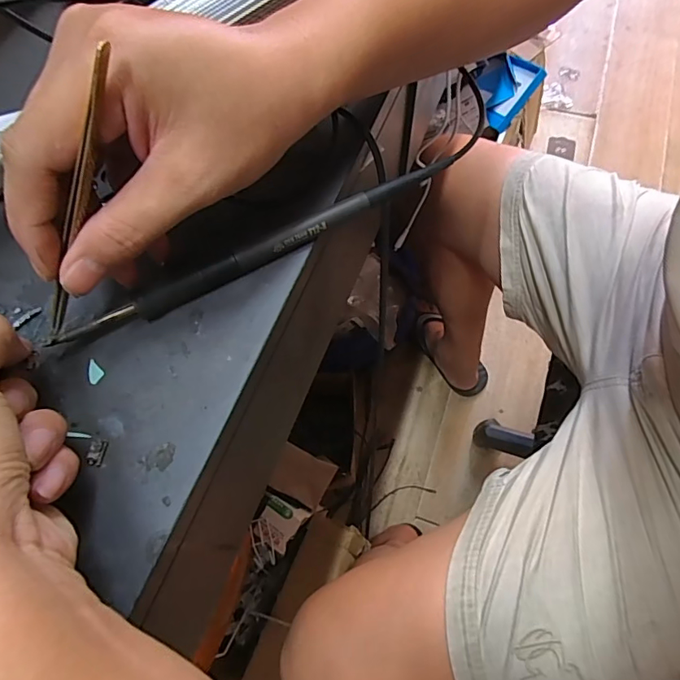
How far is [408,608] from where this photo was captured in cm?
38.0

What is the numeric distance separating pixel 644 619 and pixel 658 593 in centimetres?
2.1

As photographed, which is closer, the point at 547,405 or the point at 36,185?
the point at 36,185

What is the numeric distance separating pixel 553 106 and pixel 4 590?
1569mm

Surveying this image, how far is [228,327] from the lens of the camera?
0.794 feet

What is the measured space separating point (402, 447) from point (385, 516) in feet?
0.46

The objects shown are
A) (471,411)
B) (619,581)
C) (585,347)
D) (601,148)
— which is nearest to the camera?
(619,581)

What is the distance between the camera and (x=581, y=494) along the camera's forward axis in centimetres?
38.9

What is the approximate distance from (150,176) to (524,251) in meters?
0.46

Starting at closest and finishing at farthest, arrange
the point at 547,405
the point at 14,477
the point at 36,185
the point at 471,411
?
the point at 14,477 < the point at 36,185 < the point at 547,405 < the point at 471,411

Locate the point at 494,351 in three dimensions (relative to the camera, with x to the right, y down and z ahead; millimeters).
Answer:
(344, 26, 1048)

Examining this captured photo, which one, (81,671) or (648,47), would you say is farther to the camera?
(648,47)

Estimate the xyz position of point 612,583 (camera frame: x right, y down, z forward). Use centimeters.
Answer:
(20.1, 17.9, 34.5)

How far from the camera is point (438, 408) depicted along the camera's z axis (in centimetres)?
100.9

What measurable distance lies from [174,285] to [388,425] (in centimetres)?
82.3

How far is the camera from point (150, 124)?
178mm

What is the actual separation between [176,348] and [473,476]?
0.83 m

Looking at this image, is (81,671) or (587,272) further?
(587,272)

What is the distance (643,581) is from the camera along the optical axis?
1.116 feet

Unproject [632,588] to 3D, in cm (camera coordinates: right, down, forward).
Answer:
(21.2, 18.0, 34.1)

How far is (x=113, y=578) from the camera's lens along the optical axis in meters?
0.19

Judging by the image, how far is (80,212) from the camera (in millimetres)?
188

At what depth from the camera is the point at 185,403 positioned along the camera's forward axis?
0.23 metres
